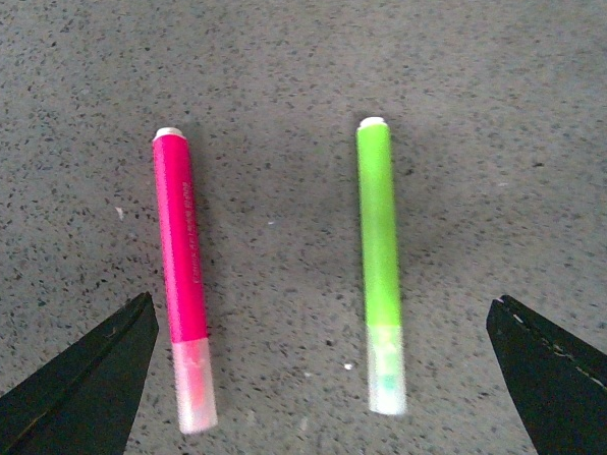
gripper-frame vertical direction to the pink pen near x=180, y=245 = Down
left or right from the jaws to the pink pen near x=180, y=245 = Left
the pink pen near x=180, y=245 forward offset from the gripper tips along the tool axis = 6.8 cm
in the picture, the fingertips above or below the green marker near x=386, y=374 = Above
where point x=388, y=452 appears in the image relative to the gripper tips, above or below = Below
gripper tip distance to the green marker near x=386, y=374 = 8.7 cm
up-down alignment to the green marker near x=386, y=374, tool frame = Down: 7.1 cm
